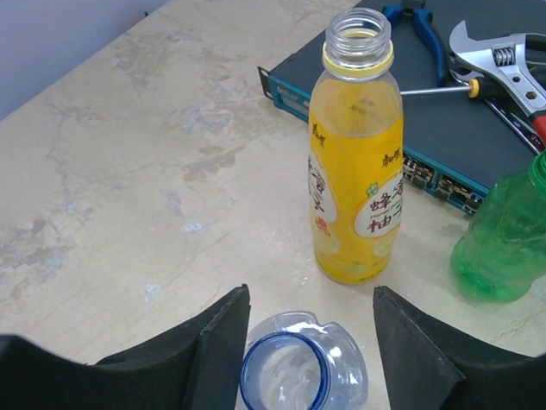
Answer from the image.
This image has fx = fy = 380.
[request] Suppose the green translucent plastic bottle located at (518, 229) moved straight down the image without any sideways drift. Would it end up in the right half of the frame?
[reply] yes
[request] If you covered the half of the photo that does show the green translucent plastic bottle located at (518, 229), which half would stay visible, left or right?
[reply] left
